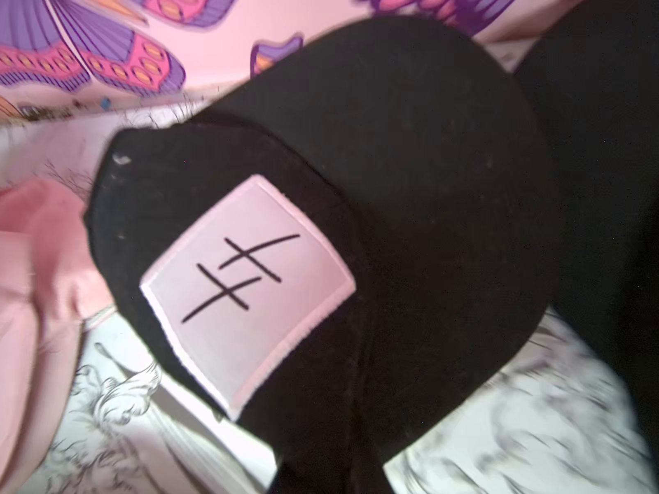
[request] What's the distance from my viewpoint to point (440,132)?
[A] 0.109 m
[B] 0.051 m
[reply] [A]
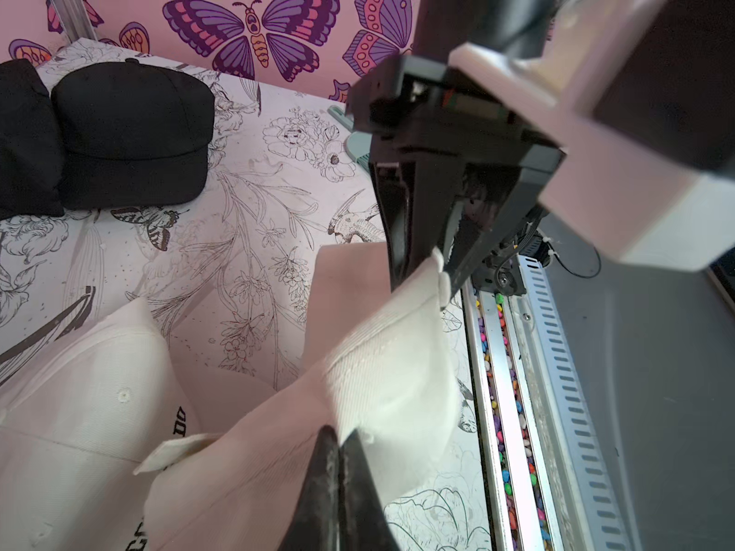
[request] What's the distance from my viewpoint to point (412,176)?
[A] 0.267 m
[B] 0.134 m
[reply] [B]
